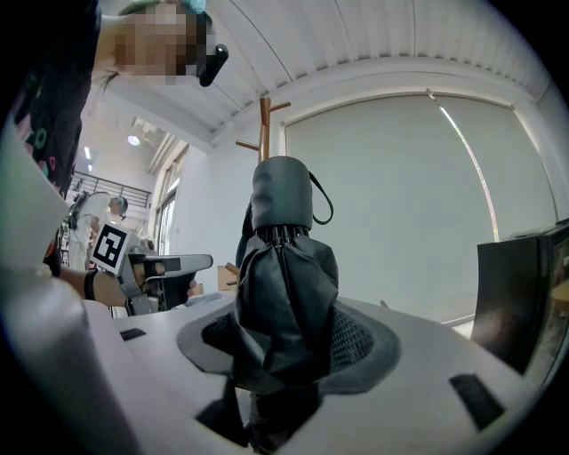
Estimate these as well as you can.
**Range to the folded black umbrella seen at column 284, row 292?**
7.0 centimeters.

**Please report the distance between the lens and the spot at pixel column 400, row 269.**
75.1 centimeters.

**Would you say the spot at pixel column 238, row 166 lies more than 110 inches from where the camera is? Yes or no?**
No.

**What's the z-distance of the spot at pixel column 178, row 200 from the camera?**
226.1 centimeters.

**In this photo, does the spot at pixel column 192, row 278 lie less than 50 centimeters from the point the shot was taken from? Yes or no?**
Yes.

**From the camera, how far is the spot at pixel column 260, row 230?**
9.4 centimeters.

